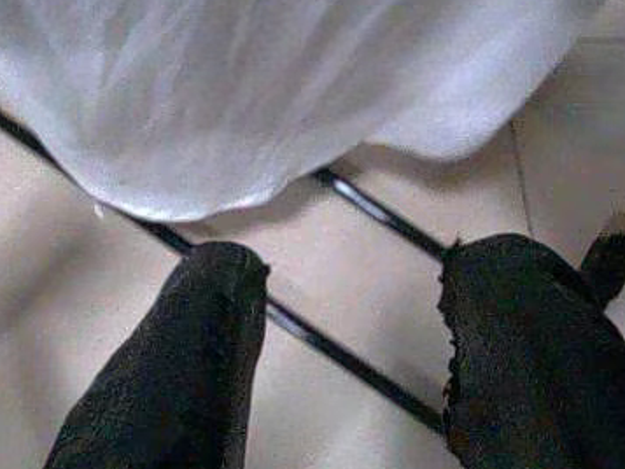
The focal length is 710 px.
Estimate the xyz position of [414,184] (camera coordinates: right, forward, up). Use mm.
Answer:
(109, 763, 54)

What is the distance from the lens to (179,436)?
62 millimetres

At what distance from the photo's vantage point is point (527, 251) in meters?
0.091

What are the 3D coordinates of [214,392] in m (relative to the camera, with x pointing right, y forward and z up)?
(-0.009, 0.067, -0.015)

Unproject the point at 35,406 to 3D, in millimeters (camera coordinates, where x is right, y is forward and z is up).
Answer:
(-266, 677, -165)

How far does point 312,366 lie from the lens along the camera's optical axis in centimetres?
69.9

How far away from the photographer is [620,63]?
851mm

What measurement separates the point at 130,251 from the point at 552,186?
463 millimetres

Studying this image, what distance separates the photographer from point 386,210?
747mm

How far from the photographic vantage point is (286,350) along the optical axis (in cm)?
70.2

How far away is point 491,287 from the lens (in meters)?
0.086

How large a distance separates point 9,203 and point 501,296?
28.66 inches

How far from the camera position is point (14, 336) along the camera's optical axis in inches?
27.33

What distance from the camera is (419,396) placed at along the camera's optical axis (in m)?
0.696
